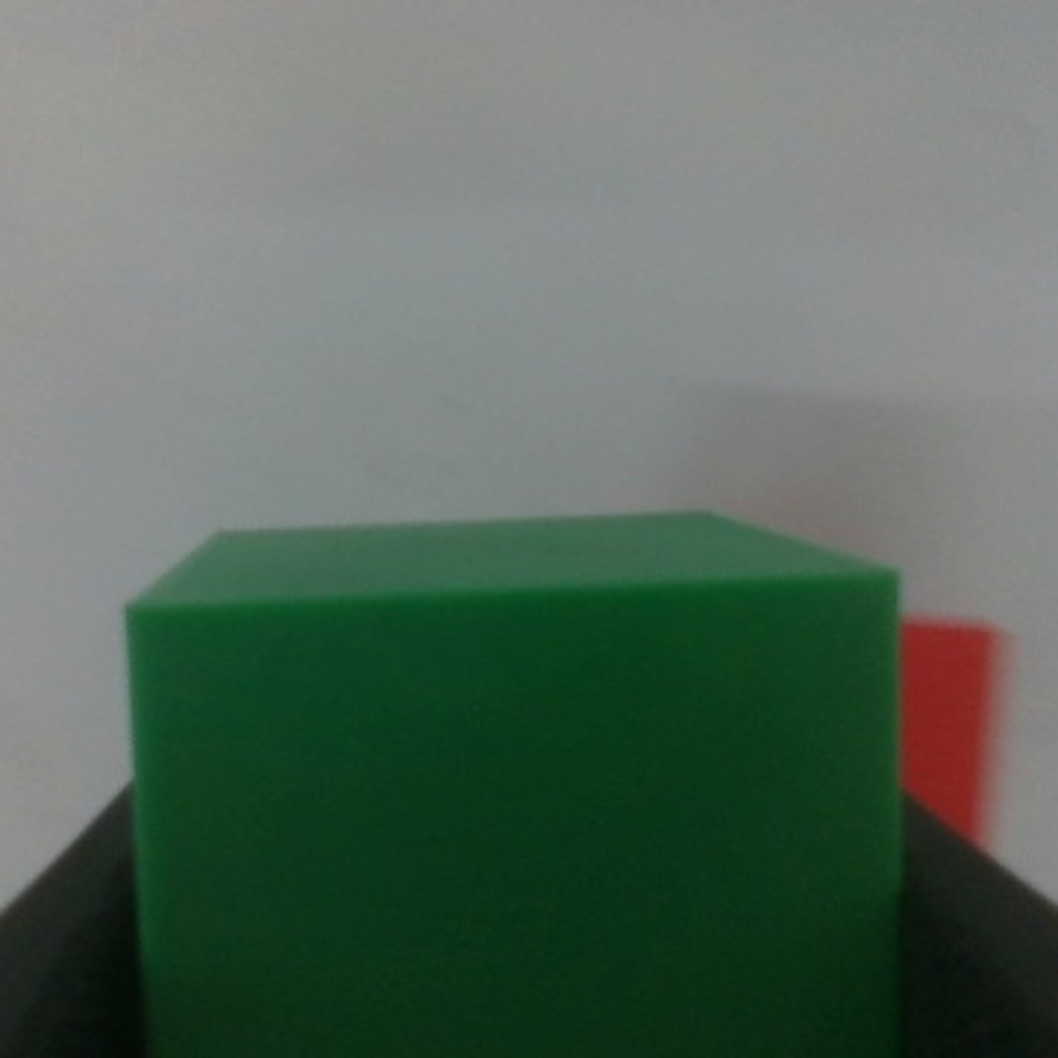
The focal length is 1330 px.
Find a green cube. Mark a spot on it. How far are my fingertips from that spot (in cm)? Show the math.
Where the fingertips would meet: pixel (523, 855), depth ≈ 11.9 cm
Green cube: pixel (512, 777), depth ≈ 10.4 cm
Forward = object depth − fingertip depth = 10.4 − 11.9 = -1.5 cm
Right of the fingertips ≈ -0.1 cm
Down from the fingertips ≈ -1.0 cm
Straight-line distance = √(forward² + right² + down²) = √((-1.5)² + (-0.1)² + (-1.0)²) = 1.8 cm
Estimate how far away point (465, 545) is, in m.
0.21
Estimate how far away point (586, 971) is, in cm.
10.4
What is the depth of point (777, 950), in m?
0.10
